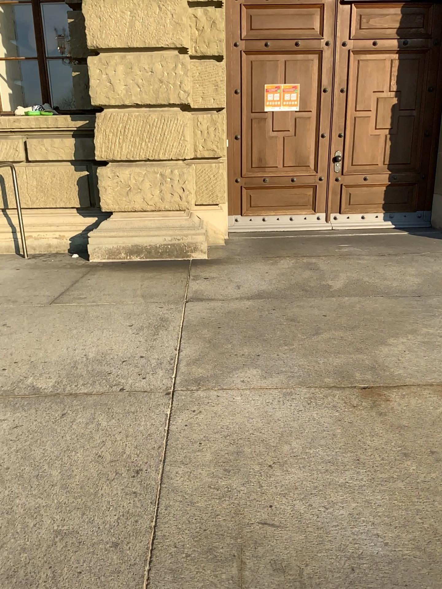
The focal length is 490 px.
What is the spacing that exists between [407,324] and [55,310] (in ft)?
8.05

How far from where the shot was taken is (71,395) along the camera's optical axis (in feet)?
7.84

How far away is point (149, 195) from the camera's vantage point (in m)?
4.97

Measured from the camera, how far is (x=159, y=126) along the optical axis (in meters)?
4.81

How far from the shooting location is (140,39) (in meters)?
4.59

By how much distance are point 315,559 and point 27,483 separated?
104cm

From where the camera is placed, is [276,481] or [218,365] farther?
[218,365]

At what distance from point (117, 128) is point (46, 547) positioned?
411 cm

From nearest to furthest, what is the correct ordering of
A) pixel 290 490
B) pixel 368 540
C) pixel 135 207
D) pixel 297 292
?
pixel 368 540
pixel 290 490
pixel 297 292
pixel 135 207

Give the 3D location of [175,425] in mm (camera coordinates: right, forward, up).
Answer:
(-195, 2113, -595)

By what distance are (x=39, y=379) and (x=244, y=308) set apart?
5.02 feet

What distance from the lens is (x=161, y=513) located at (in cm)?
162

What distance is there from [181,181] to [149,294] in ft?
5.16

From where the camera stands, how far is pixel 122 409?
88.7 inches

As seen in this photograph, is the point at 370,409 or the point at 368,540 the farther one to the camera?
the point at 370,409

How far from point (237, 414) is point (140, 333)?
113 cm

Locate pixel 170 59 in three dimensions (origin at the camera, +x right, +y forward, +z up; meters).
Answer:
(-0.48, 4.69, 2.19)

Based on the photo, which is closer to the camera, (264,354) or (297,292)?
(264,354)

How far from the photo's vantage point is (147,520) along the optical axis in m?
1.59

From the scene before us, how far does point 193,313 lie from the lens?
347 cm

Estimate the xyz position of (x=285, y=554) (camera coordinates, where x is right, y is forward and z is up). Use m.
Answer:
(0.19, 1.45, -0.79)

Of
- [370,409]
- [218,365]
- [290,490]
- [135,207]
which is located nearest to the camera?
[290,490]

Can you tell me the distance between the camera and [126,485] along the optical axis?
1.75 m
